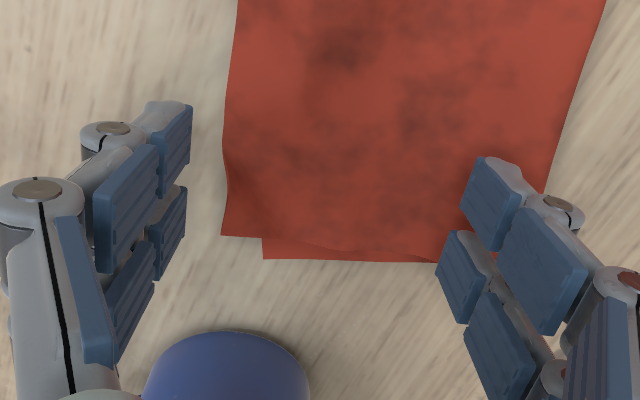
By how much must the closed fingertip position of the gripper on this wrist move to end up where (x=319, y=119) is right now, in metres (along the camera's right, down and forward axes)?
(-0.002, -0.033, 0.020)

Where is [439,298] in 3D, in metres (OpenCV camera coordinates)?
(0.053, 0.044, 0.213)

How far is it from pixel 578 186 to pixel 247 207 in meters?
0.130

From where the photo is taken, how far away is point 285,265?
20.3cm

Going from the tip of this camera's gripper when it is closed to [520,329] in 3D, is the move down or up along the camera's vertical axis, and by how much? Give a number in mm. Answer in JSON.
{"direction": "down", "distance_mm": 29}

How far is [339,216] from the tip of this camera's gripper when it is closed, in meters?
0.037

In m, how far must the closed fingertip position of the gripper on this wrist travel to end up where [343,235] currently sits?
0.042

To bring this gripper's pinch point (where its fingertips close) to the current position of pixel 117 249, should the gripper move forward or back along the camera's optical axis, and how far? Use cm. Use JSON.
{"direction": "back", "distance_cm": 5.0}

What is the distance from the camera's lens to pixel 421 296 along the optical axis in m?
0.212

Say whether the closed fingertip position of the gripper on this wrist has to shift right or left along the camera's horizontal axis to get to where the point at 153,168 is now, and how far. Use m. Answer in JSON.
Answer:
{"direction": "left", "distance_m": 0.041}

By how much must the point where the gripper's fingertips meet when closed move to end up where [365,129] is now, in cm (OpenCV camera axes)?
(1.5, -3.0, 2.5)

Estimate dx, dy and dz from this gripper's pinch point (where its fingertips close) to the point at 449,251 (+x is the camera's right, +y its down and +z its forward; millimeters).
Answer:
(43, 13, 16)

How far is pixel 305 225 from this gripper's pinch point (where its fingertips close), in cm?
4.1

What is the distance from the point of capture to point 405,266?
0.204 metres

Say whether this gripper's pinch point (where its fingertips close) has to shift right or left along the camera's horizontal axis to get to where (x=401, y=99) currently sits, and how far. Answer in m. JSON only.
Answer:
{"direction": "right", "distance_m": 0.027}

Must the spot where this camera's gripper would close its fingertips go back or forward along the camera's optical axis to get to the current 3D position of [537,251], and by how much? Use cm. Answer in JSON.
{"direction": "back", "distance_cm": 3.7}

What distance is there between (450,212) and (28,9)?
16.2cm

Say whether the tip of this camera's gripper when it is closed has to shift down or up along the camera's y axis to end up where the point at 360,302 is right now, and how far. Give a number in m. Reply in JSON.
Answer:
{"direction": "down", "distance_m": 0.041}

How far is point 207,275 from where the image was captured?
0.205 m

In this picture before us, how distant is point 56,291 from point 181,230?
0.093m
